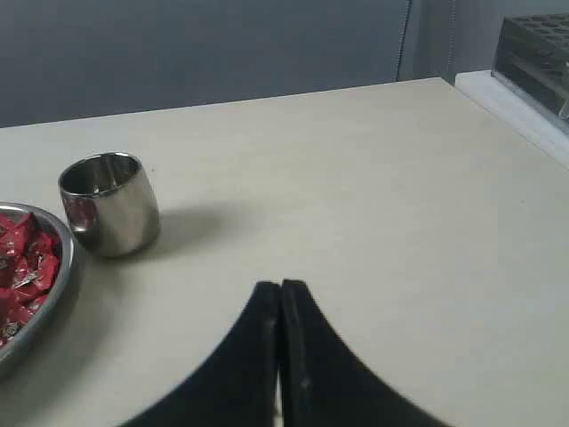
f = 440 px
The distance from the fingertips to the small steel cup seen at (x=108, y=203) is 0.276 m.
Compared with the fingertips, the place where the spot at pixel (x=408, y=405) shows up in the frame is lower.
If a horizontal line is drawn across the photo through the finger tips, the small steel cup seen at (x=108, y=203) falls above it.
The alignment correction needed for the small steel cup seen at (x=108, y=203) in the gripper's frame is 0.138 m to the left and 0.059 m down.
